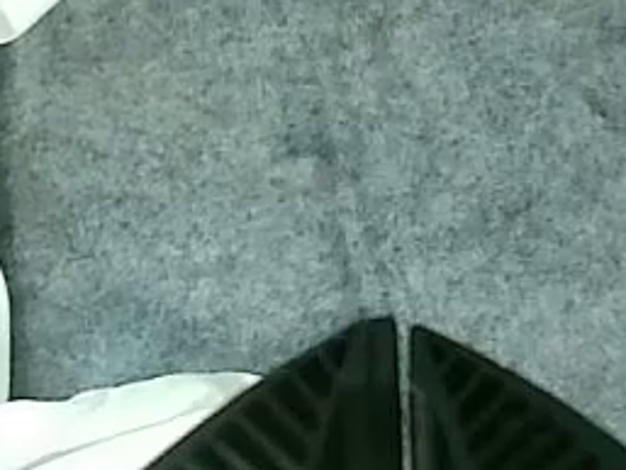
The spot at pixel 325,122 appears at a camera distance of 25.4cm.
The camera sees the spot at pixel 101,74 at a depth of 26.5cm.
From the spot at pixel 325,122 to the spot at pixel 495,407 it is 14.7cm.
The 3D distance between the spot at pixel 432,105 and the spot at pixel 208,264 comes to 6.7cm.
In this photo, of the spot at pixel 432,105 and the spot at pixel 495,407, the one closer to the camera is the spot at pixel 495,407.
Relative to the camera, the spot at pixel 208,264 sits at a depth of 26.9cm.
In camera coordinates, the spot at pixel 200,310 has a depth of 27.2cm.
